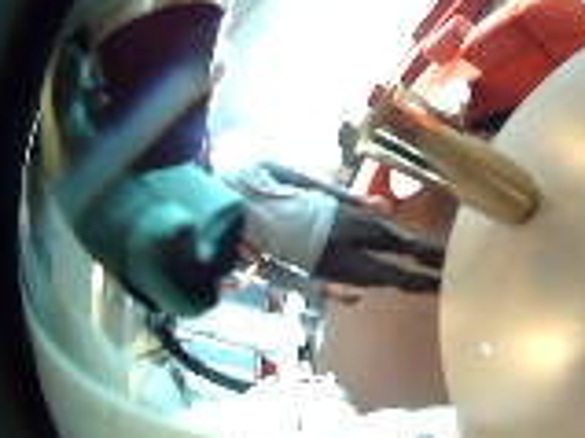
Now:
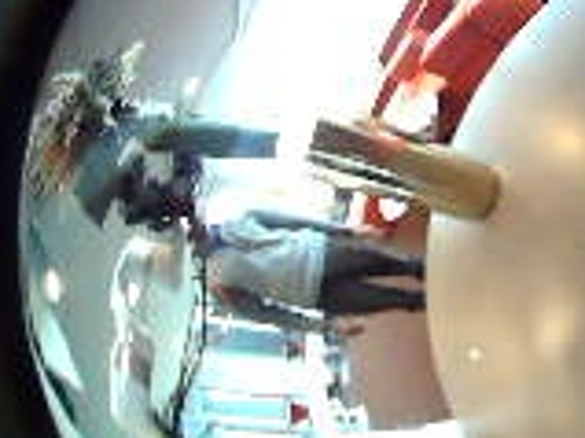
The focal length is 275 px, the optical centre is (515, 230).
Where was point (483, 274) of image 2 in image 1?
[506, 276]
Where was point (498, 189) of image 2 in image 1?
[537, 201]
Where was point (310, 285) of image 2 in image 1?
[314, 247]
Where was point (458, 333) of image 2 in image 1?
[470, 327]
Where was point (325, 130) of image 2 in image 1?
[392, 113]
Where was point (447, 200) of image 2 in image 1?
[488, 202]
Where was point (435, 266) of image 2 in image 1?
[457, 259]
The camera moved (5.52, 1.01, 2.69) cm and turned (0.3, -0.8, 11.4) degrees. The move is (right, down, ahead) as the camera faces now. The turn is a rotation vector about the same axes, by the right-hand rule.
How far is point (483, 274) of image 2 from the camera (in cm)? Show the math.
In image 1: (506, 276)
Lens distortion: small
With the camera's turn undone = (506, 276) rotated by (-0.3, 0.8, -11.4) degrees = (519, 278)
Shift in x = 519 − 483 = 36 px
Pixels from centre = 519 − 515 = 4 px
Depth = (focal length × move right − pixels from centre × move ahead) / shift = (275 × 5.52 − 4 × 2.69) / 36 = (1518 − 10.76) / 36 = 1507.24 / 36 = 41.9 cm
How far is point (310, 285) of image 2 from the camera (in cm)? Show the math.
In image 1: (314, 247)
Lens distortion: too large to triangulate
Depth ≈ 100.5 cm
